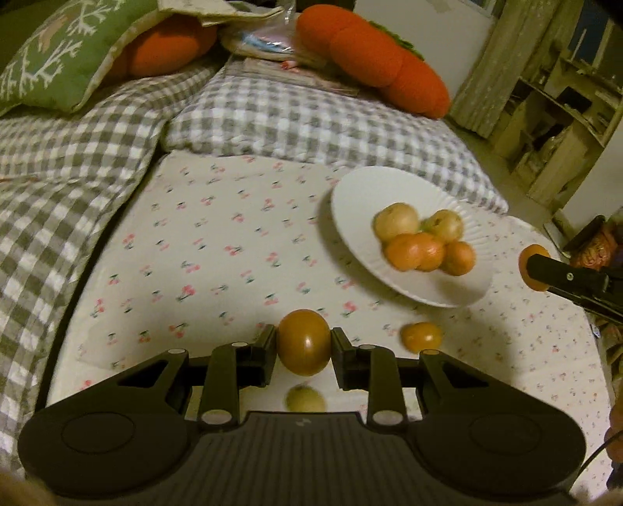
From the camera, how far is the smooth orange-brown fruit @ (304, 342)? -> approximately 136 millimetres
What distance is the cherry-print cloth @ (218, 248) from the camera at? -> approximately 280 millimetres
What's the depth of the spot at pixel (461, 184) in this frame? -> approximately 433 millimetres
